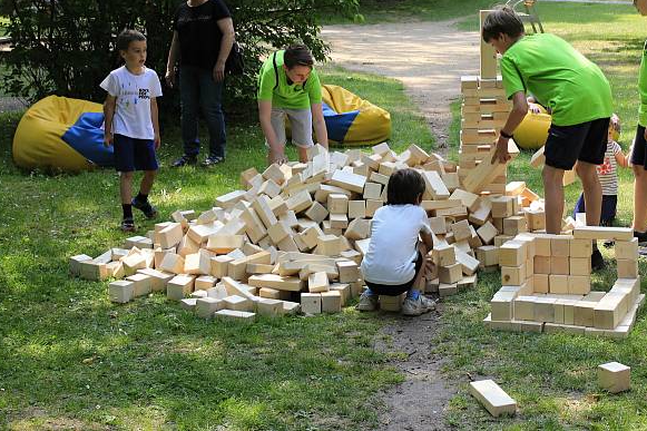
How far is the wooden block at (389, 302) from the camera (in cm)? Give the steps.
Endpoints: (377, 302), (404, 300)
Actual size ≈ 16.0 cm
Size in pixels = √((404 − 377)² + (302 − 300)²) = 27 px
Focal length ≈ 1010 px
Depth = focal length × actual size / size in pixels = 1010 × 16.0 / 27 = 598.5 cm
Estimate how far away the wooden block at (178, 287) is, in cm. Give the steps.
Endpoints: (166, 287), (194, 287)
Actual size ≈ 17.6 cm
Size in pixels = 194 − 166 = 28 px
Depth = focal length × actual size / size in pixels = 1010 × 17.6 / 28 = 634.9 cm
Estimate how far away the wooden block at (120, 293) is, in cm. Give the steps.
Endpoints: (107, 291), (133, 291)
Actual size ≈ 16.3 cm
Size in pixels = 133 − 107 = 26 px
Depth = focal length × actual size / size in pixels = 1010 × 16.3 / 26 = 633.2 cm
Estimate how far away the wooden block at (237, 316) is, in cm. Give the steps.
Endpoints: (214, 314), (255, 317)
Actual size ≈ 24.4 cm
Size in pixels = √((255 − 214)² + (317 − 314)²) = 41 px
Depth = focal length × actual size / size in pixels = 1010 × 24.4 / 41 = 601.1 cm
